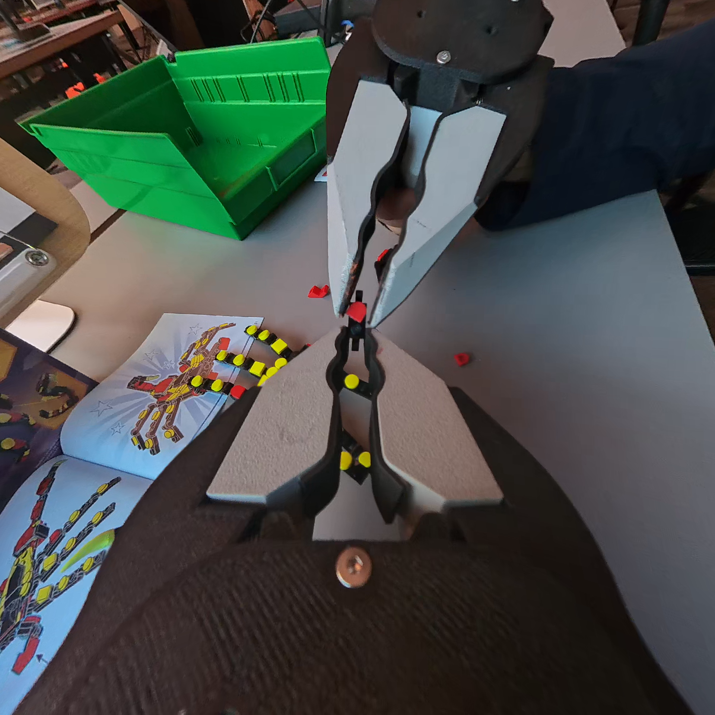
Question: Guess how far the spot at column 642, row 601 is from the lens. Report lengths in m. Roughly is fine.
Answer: roughly 0.12 m

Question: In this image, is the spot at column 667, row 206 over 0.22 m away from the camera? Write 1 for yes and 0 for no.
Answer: 1

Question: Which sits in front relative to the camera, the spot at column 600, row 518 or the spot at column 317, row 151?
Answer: the spot at column 600, row 518

